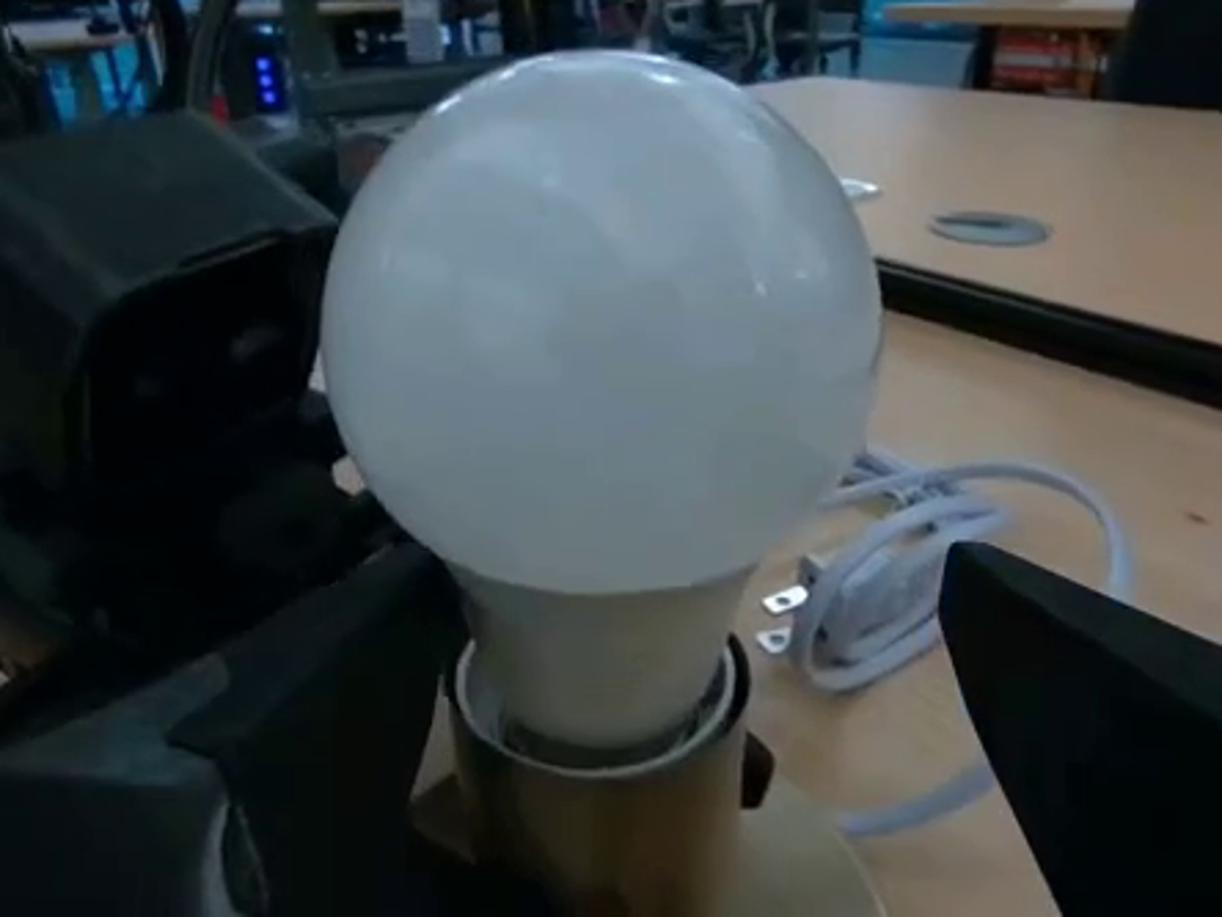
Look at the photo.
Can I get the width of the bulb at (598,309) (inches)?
About 2.0 inches
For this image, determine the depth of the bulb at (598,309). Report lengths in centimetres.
About 7.5 centimetres
